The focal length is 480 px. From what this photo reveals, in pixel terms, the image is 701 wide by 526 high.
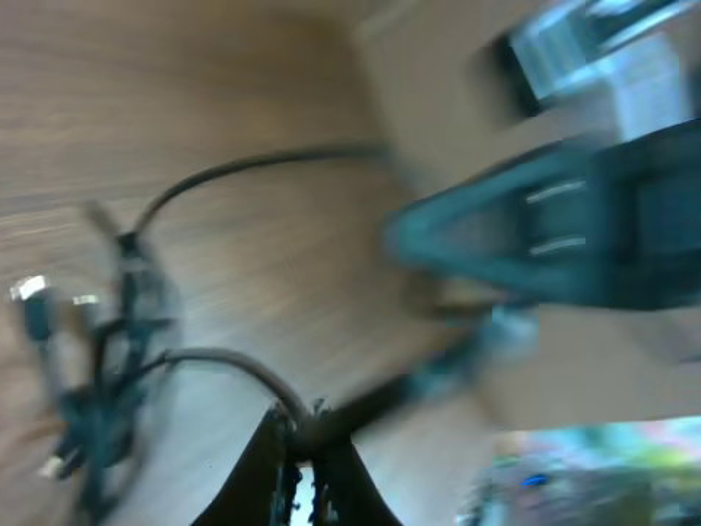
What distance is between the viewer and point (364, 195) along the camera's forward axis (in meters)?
0.756

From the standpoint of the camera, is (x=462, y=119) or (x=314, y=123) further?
(x=462, y=119)

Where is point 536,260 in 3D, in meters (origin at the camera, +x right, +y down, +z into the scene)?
(0.071, -0.001, 0.189)

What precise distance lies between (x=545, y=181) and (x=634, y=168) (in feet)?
0.093

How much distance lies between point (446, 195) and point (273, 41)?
0.565 metres

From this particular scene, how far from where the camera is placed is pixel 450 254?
0.195 m

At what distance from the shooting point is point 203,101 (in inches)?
20.27

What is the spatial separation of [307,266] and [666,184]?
1.464 feet

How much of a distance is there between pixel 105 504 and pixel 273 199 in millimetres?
361

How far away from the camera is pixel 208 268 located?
455mm

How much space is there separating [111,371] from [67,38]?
0.293 meters

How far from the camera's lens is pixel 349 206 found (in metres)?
0.708

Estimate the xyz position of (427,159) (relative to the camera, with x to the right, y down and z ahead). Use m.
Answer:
(0.133, -0.182, 0.855)

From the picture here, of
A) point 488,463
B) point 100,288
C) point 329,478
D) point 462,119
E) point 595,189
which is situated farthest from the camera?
point 488,463

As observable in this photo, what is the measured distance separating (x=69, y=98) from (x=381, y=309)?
0.477m

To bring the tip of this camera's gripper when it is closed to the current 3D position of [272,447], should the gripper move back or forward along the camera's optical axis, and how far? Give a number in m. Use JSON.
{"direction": "back", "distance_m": 0.022}

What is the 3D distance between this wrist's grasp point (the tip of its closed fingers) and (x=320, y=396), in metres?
0.462

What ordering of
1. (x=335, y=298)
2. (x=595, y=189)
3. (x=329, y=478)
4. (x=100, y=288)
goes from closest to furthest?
(x=329, y=478) < (x=595, y=189) < (x=100, y=288) < (x=335, y=298)

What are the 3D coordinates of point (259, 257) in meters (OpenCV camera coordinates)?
(-0.102, -0.006, 0.520)

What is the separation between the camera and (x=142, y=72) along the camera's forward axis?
45.4cm

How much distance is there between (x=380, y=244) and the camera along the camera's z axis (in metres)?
0.752

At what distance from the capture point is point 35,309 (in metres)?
0.315

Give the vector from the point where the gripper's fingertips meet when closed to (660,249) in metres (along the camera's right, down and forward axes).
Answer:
(0.116, -0.039, 0.078)

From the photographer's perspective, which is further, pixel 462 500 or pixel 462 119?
pixel 462 119

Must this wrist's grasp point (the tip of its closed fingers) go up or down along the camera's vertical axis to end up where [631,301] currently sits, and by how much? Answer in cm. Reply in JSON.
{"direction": "up", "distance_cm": 2.0}

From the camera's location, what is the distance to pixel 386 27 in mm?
838

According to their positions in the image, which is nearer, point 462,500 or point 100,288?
point 100,288
